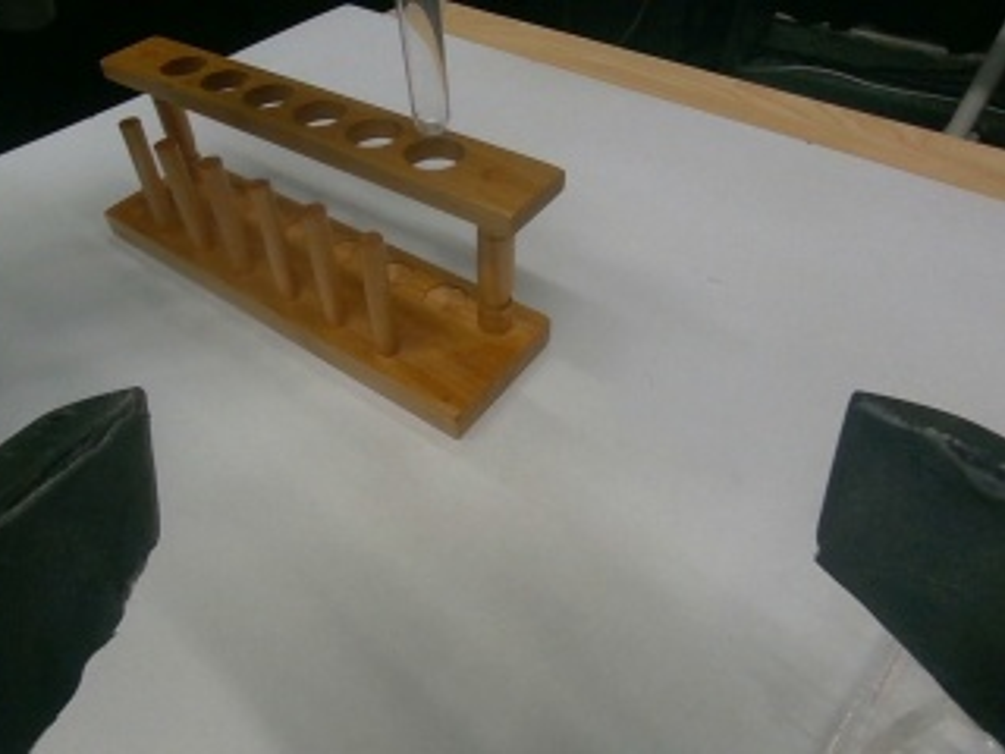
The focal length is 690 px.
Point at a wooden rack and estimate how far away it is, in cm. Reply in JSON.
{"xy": [434, 337], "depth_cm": 28.6}
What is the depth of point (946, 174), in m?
0.40
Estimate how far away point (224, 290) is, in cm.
32.8
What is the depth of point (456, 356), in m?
0.28
